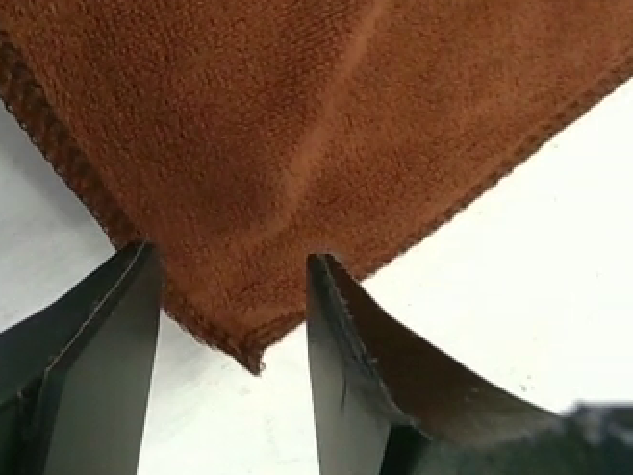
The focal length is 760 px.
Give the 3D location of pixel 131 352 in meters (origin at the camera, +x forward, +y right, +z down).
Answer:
(0.123, -0.030, 0.019)

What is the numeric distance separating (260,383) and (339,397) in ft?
0.403

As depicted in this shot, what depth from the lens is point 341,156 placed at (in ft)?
0.571

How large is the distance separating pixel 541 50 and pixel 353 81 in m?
0.051

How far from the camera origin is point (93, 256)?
165 millimetres

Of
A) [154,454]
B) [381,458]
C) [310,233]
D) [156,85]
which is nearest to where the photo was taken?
[381,458]

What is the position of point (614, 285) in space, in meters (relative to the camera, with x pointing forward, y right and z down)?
(0.265, 0.100, 0.016)

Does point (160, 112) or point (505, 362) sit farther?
point (505, 362)

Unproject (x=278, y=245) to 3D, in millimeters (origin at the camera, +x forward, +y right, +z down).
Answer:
(181, -9, 2)

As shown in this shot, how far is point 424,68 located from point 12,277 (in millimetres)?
101

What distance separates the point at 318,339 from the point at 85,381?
0.146 feet

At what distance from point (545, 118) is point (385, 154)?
45mm

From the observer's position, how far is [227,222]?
168mm

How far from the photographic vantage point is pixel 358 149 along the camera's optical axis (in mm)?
175

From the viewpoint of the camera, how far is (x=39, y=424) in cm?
7.4

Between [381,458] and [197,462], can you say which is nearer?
[381,458]

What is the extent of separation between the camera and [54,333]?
96 mm

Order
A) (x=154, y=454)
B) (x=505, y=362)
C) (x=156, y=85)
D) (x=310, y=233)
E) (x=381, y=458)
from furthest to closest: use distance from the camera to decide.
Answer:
1. (x=505, y=362)
2. (x=154, y=454)
3. (x=310, y=233)
4. (x=156, y=85)
5. (x=381, y=458)

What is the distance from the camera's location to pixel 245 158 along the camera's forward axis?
160 mm

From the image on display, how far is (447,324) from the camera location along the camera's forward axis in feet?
0.769

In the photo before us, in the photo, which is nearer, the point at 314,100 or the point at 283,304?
the point at 314,100

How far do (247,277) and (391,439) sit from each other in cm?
12.2

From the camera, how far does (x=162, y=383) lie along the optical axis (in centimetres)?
19.5
